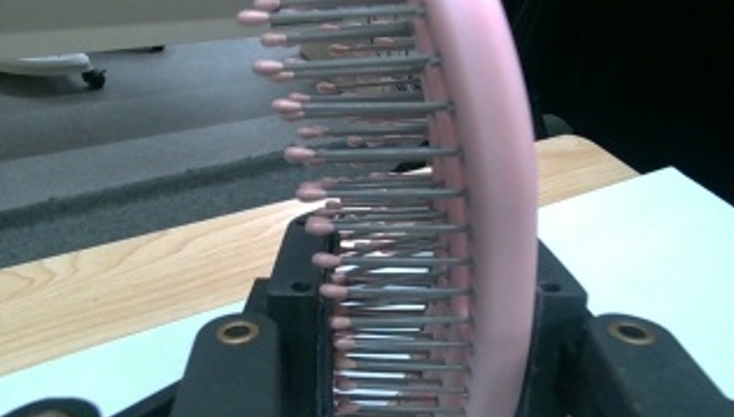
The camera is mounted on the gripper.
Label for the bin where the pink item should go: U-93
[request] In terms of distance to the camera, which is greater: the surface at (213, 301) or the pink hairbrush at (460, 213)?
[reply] The surface at (213, 301).
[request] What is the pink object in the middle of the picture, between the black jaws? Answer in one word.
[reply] Hairbrush
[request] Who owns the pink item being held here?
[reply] I can't tell from the photo who owns it.
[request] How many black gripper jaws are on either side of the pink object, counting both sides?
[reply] Two jaws
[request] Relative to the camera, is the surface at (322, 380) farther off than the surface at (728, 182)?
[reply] Nope.
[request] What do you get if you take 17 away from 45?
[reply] 28
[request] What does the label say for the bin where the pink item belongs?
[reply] U-93
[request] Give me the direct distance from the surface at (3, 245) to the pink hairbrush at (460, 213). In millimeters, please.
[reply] 1311 mm.
